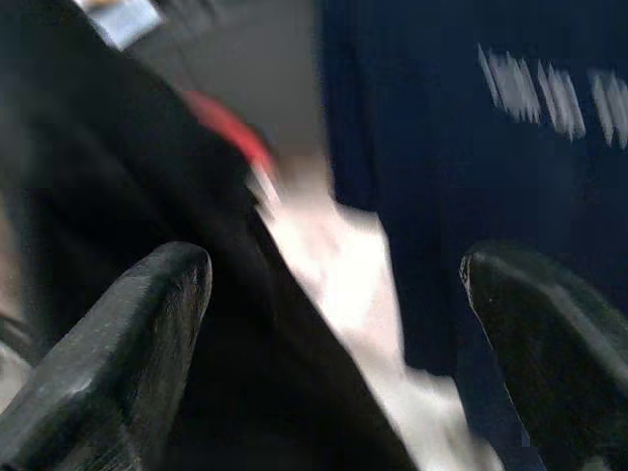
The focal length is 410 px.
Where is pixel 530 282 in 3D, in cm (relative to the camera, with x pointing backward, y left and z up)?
(-7.5, -4.0, -0.9)

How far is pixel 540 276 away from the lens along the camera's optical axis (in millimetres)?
74

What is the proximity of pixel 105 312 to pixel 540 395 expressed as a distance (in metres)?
0.077

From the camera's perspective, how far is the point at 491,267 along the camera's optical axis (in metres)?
0.087

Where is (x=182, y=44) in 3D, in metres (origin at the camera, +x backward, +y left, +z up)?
(-0.834, 0.270, 0.391)

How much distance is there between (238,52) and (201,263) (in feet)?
2.731

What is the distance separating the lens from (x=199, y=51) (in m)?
0.837

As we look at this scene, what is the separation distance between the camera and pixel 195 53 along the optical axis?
842mm

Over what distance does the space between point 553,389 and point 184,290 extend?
0.071m

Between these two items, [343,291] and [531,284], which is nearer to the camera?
[531,284]

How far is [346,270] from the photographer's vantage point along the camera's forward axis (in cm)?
100.5

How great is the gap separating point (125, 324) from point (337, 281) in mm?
940

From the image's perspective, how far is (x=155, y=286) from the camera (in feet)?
0.241

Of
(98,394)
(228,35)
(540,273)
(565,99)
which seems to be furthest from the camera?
(228,35)

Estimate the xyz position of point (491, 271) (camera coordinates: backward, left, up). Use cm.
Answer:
(-8.7, -3.8, -0.8)

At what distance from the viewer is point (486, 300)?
91mm

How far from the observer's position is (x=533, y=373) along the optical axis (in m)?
0.076

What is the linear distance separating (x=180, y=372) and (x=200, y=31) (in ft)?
2.841

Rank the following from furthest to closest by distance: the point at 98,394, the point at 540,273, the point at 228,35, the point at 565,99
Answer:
the point at 228,35 > the point at 565,99 > the point at 540,273 > the point at 98,394

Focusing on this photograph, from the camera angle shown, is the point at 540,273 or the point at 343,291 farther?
the point at 343,291

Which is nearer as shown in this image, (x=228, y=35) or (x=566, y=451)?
(x=566, y=451)

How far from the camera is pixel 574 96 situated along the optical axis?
0.662 feet

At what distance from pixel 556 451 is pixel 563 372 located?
0.014 m
